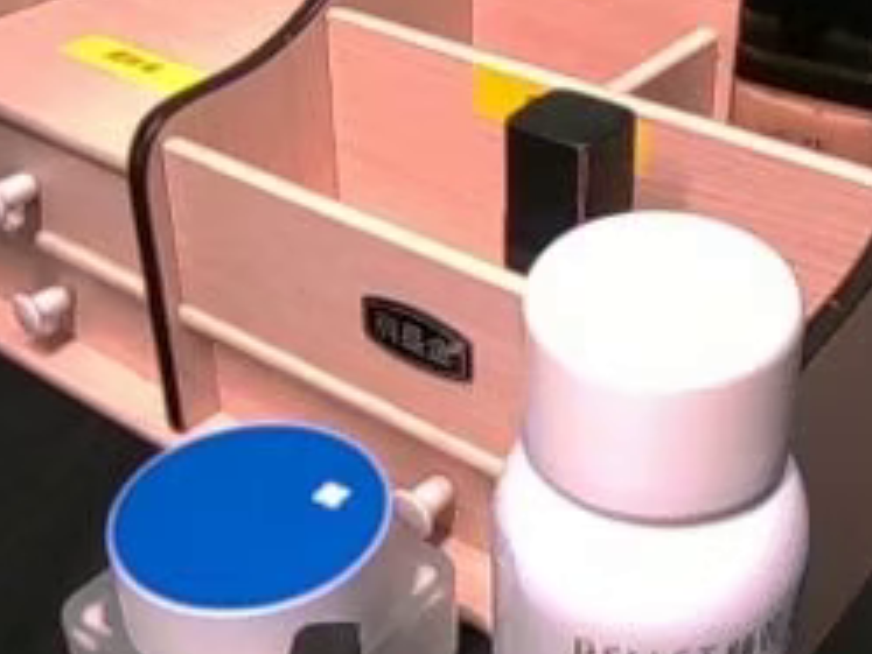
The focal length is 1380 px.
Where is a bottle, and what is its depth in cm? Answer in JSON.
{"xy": [649, 519], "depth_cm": 16.9}
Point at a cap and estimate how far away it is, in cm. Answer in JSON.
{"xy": [660, 316], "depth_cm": 16.9}
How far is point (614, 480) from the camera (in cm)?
16.8
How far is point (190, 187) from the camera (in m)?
0.318
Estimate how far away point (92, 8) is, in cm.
40.6
